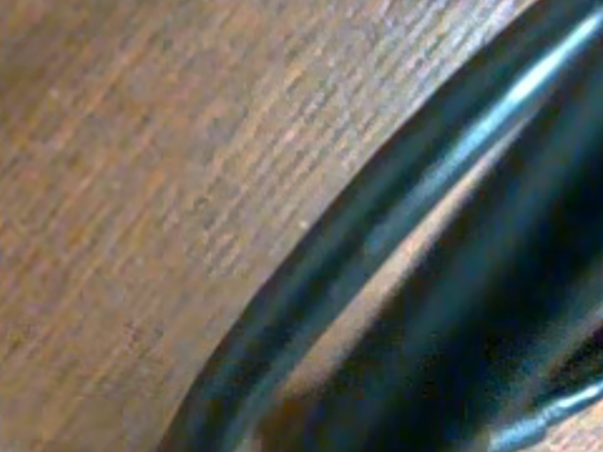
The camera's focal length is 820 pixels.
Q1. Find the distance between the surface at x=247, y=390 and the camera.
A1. Looks like 9.8 centimeters.

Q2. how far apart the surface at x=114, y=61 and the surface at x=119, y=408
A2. Roughly 4.1 centimeters.

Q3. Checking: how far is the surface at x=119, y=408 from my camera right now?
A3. 9.7 centimeters, roughly.

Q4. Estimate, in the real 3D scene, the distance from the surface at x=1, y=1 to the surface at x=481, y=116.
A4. It's about 5.6 centimeters.

